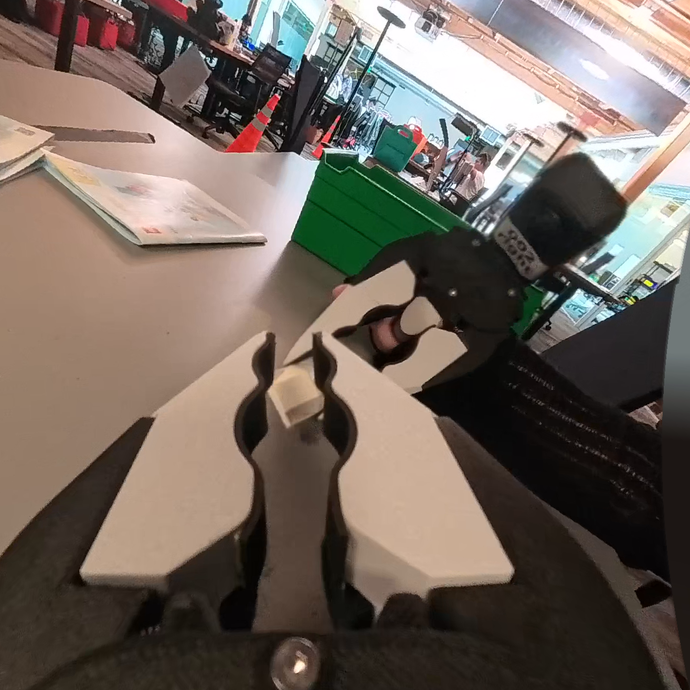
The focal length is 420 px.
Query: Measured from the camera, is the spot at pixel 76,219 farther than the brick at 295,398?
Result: Yes
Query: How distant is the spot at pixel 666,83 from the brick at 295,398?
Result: Roughly 21.1 ft.
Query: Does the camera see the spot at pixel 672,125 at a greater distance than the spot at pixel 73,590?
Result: Yes
